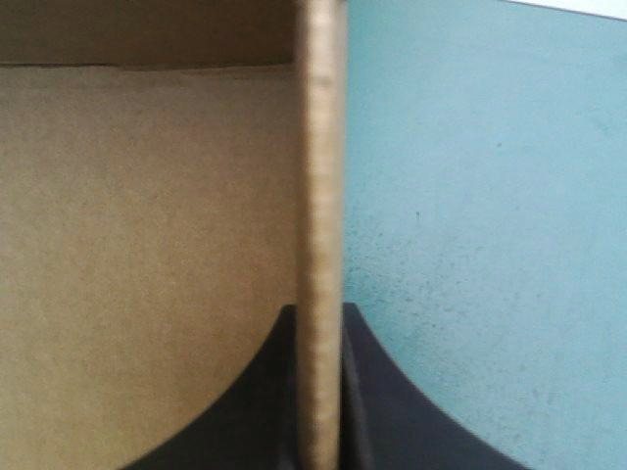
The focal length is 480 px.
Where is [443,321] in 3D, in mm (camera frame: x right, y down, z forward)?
(98, 82, 363)

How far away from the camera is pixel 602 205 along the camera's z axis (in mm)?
373

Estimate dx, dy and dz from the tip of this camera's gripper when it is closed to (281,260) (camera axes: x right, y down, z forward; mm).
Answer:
(-12, -16, 40)

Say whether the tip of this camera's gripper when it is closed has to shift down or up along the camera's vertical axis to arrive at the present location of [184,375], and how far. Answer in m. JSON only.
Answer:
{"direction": "down", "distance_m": 0.025}

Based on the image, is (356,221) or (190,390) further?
(356,221)

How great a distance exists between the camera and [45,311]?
0.176 meters

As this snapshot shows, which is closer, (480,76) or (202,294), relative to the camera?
(202,294)

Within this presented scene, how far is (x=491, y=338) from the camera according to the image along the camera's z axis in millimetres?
355

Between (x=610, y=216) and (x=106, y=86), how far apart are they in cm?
36.2

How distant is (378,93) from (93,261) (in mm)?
315

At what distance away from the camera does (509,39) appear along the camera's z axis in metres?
0.425

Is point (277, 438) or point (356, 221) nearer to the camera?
point (277, 438)

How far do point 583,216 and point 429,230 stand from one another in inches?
4.50

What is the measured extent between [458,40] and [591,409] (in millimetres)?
310

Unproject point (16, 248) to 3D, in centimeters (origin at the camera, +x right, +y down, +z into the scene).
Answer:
(-10.8, 1.3, 17.8)

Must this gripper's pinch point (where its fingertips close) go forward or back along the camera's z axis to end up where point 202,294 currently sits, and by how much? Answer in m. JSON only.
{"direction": "forward", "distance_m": 0.046}

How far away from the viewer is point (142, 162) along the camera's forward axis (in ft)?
0.537

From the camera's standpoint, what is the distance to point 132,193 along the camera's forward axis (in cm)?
16.6

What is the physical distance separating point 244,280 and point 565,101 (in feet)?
1.147

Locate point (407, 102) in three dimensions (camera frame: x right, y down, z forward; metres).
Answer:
(0.082, -0.096, 0.421)

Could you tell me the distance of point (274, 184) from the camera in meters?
0.159

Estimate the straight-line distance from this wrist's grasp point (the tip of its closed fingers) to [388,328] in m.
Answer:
0.257

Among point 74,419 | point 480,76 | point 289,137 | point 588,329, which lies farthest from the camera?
point 480,76

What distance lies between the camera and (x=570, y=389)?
338mm

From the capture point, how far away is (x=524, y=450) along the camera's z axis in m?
0.331

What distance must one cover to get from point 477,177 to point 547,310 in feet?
0.370

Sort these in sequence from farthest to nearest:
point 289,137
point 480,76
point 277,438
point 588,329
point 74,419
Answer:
1. point 480,76
2. point 588,329
3. point 74,419
4. point 289,137
5. point 277,438
